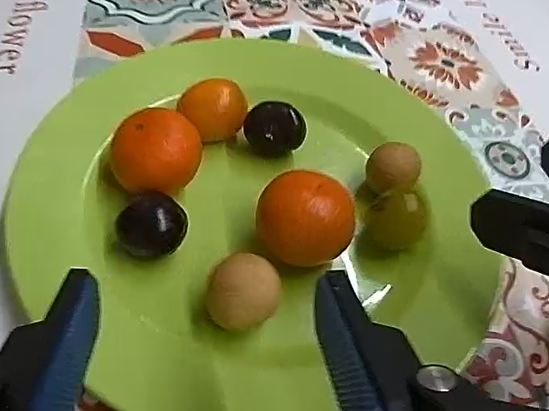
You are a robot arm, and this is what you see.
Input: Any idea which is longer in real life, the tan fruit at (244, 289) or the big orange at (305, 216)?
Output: The big orange
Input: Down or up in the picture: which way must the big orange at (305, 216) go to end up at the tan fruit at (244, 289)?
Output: Down
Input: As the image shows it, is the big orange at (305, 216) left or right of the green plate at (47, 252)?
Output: Right
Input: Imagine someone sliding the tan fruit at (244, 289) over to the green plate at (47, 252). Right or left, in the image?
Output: Left
